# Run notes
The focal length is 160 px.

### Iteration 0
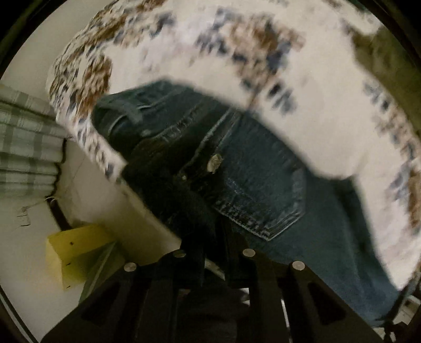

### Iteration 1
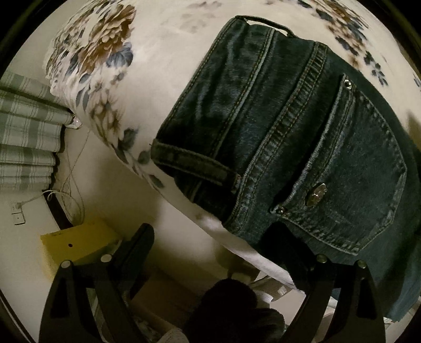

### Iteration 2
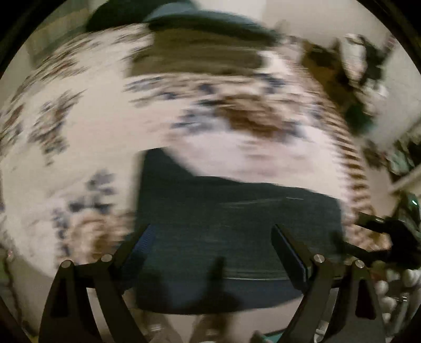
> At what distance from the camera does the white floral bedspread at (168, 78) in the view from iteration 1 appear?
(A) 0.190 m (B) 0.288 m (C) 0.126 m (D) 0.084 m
C
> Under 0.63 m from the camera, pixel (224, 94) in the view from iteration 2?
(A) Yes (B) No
A
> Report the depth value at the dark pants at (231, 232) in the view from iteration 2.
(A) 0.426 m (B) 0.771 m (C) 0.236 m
C
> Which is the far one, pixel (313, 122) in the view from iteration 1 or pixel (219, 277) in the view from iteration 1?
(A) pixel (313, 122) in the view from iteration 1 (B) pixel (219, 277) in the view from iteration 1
B
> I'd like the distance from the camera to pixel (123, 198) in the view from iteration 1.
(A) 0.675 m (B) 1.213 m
A
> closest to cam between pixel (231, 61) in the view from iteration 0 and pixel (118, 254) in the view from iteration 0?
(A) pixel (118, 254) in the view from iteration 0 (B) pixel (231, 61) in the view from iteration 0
B
